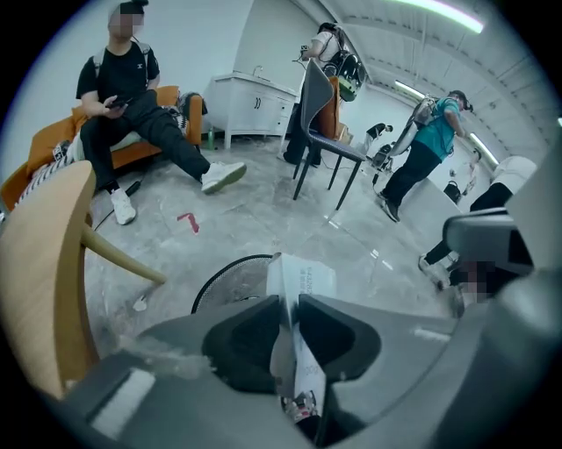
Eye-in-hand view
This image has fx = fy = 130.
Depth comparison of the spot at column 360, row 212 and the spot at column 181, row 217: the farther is the spot at column 360, row 212.
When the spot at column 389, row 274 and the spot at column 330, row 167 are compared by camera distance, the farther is the spot at column 330, row 167.
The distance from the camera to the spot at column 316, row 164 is 151 centimeters.
